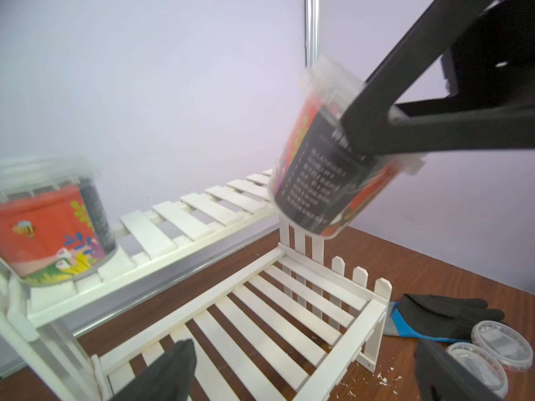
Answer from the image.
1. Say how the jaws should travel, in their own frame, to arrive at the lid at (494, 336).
It's 30.1 cm to the right, 21.7 cm down and 16.8 cm forward in the gripper's frame.
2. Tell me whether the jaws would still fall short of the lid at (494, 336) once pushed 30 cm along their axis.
no
